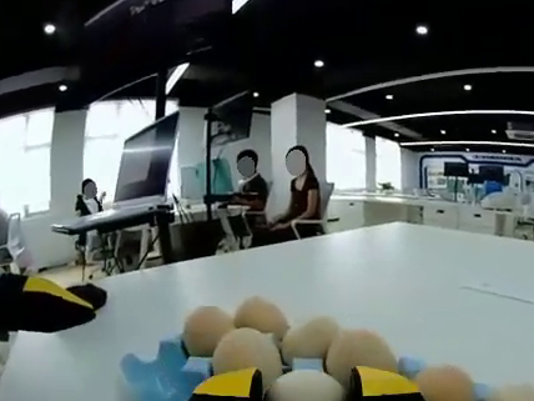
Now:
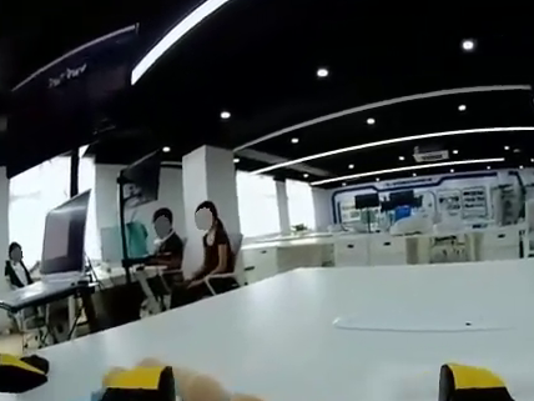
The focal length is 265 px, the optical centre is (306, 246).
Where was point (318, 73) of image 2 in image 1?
[417, 29]
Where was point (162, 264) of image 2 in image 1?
[246, 204]
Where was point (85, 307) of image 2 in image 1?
[160, 239]
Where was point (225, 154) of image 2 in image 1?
[317, 103]
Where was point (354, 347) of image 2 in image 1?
[492, 314]
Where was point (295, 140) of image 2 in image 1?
[389, 97]
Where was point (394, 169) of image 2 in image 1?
[485, 141]
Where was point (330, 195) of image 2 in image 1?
[418, 158]
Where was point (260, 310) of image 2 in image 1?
[369, 257]
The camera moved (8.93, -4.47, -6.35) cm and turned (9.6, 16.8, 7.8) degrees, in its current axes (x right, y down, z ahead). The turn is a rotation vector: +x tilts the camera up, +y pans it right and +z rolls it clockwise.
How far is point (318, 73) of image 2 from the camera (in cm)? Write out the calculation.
Match in image 1: (417, 29)
Lens distortion: too large to triangulate
Depth by eye: about 248.6 cm
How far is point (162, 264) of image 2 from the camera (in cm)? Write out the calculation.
Match in image 1: (246, 204)
Lens distortion: too large to triangulate
Depth by eye: about 220.7 cm
